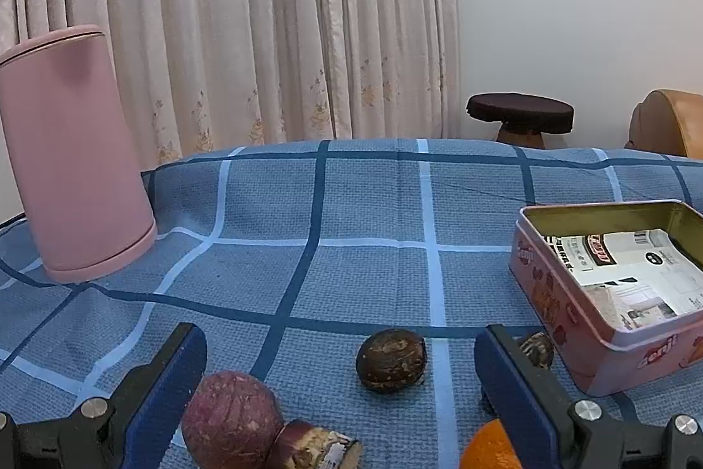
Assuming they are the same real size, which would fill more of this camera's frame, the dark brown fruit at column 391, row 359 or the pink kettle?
the dark brown fruit
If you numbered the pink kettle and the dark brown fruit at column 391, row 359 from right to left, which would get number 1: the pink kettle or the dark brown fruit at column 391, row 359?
the dark brown fruit
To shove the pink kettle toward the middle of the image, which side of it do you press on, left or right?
left
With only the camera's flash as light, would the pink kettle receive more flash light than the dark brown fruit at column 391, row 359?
no
